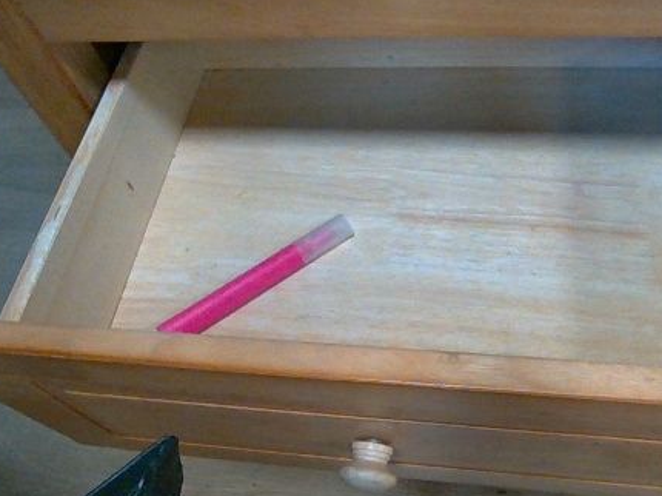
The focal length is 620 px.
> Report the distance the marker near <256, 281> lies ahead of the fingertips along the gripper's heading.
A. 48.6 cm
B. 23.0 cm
B. 23.0 cm
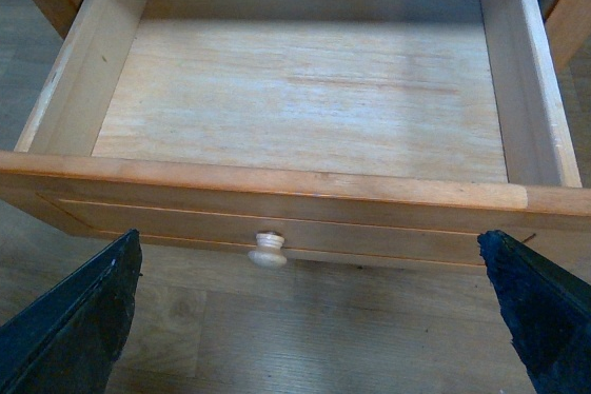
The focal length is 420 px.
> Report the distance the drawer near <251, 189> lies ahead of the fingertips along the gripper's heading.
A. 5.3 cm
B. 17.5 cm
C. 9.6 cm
C. 9.6 cm
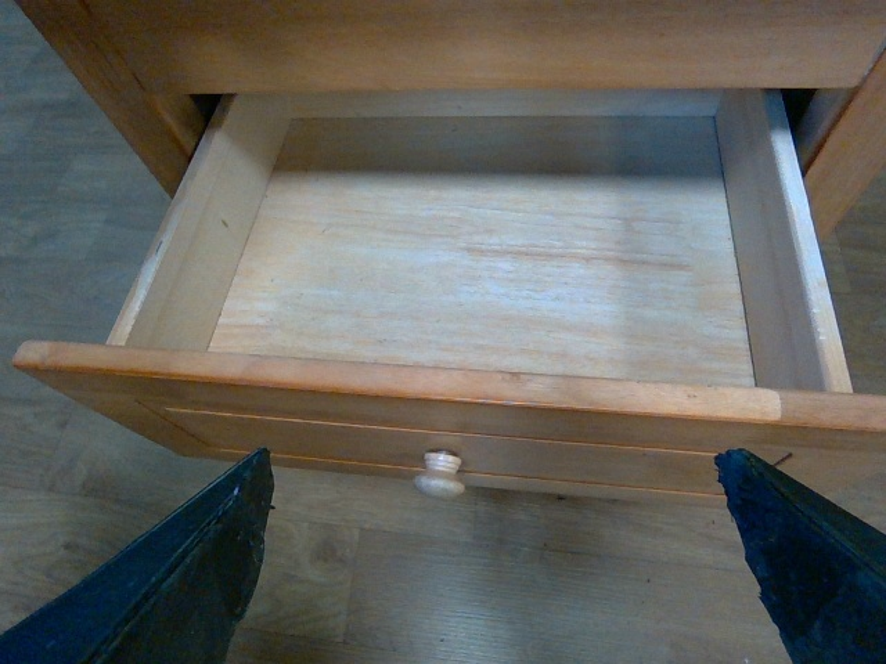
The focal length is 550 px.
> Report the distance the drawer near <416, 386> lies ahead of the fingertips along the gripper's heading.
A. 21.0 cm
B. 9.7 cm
B. 9.7 cm
